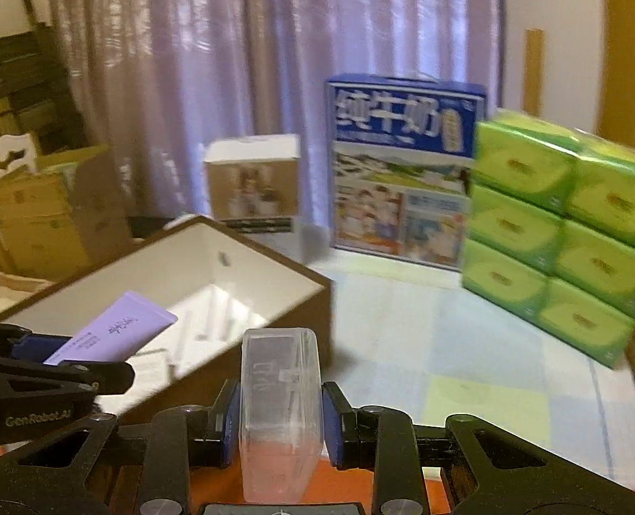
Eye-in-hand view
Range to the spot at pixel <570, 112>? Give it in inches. 25.2 in
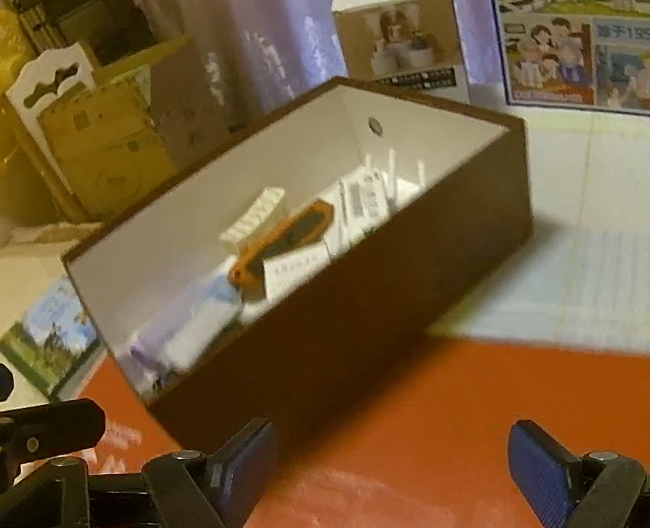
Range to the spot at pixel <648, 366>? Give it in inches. 12.9 in
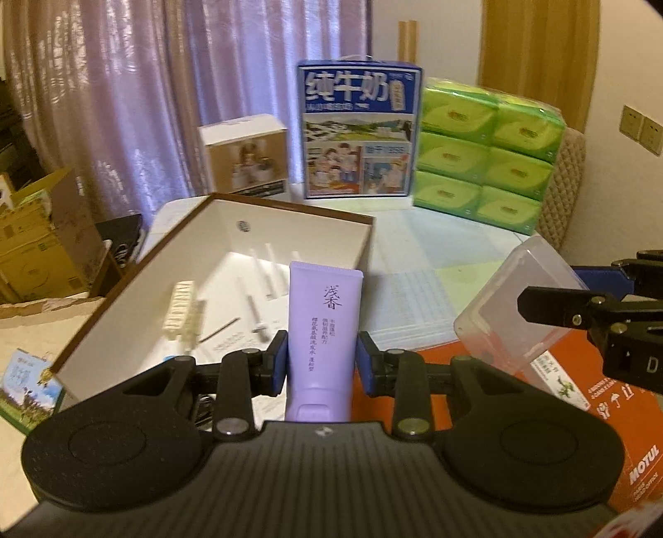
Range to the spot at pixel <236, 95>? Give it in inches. 48.2 in
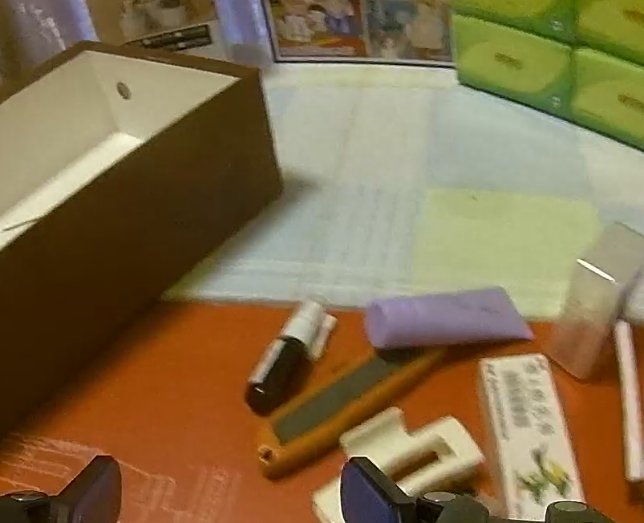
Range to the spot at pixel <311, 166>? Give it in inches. 21.0 in
